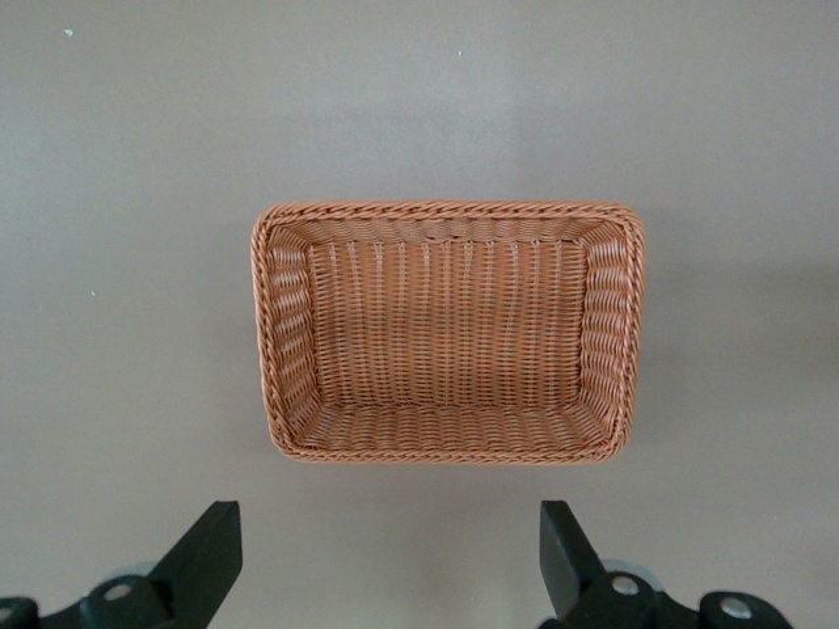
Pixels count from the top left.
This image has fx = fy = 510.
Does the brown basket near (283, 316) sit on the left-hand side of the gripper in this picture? yes
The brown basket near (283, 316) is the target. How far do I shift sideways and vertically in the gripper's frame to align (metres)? 0.120 m left; 0.038 m up
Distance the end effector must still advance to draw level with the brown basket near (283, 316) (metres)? 0.312 m
